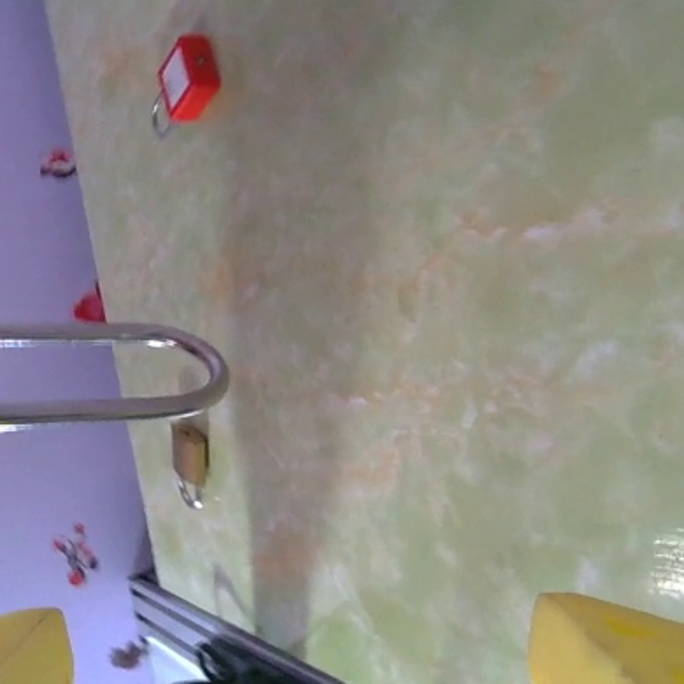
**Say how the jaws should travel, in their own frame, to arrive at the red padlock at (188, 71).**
left 2.6 in / up 2.4 in / forward 16.4 in

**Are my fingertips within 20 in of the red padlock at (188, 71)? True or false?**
true

